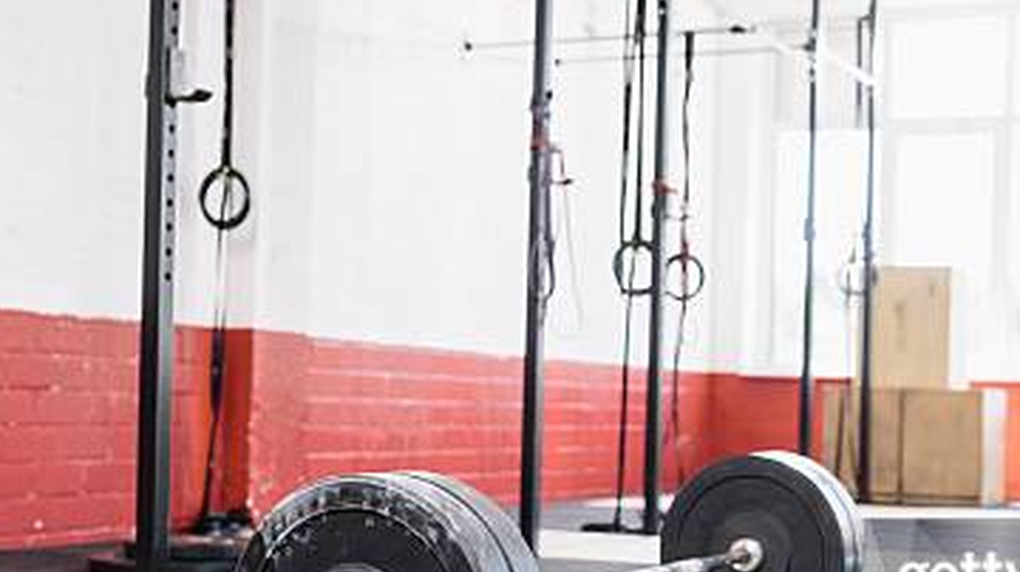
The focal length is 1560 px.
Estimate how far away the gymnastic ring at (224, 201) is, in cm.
579.7
